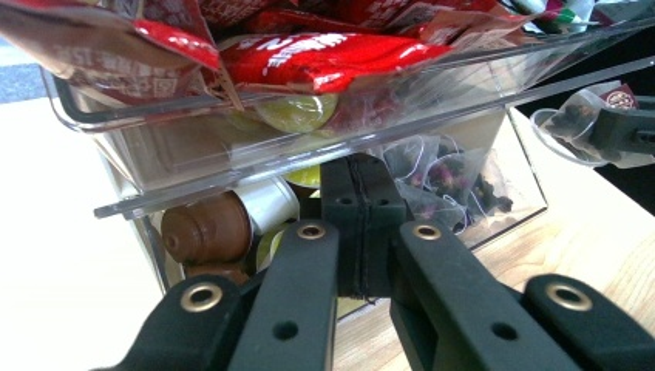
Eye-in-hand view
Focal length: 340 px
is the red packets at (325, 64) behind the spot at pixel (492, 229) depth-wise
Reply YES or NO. NO
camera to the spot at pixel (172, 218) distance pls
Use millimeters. 177 millimeters
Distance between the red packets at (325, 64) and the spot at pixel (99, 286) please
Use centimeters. 26.1 centimeters
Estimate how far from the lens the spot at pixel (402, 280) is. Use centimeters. 7.7 centimeters
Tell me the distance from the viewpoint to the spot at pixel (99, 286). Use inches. 9.2 inches
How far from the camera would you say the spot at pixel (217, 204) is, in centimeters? 18.7 centimeters
